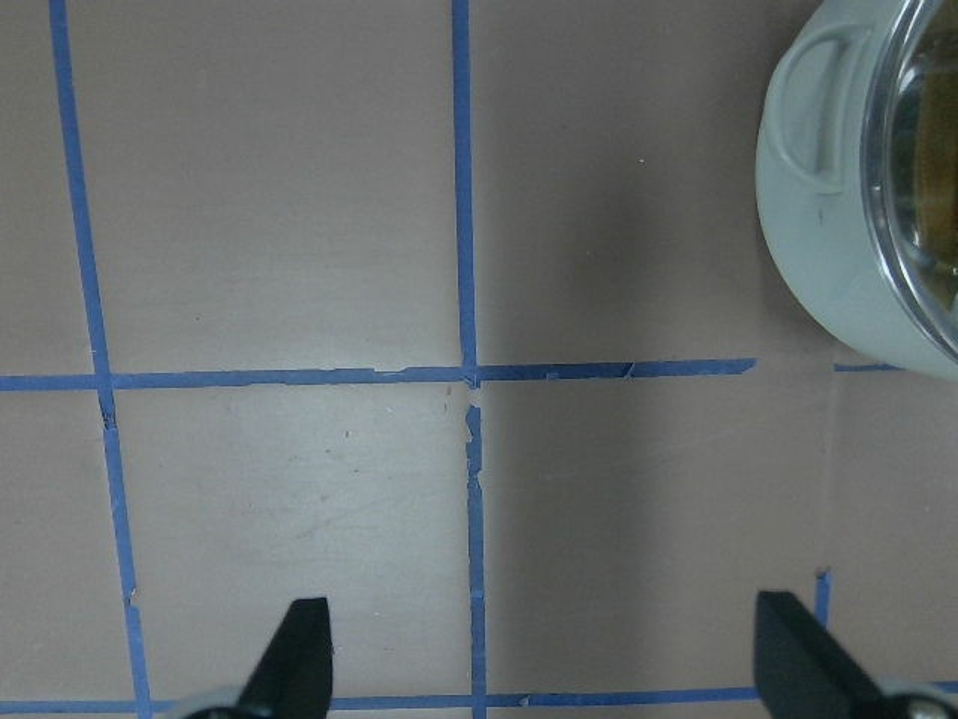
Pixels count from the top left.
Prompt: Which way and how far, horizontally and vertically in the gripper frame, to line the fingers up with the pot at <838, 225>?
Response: Right: 15.7cm, then up: 10.3cm.

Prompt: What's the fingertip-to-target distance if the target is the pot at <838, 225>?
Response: 26.6cm.

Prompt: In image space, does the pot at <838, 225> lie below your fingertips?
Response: No.

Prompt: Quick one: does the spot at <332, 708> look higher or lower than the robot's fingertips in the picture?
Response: Lower.

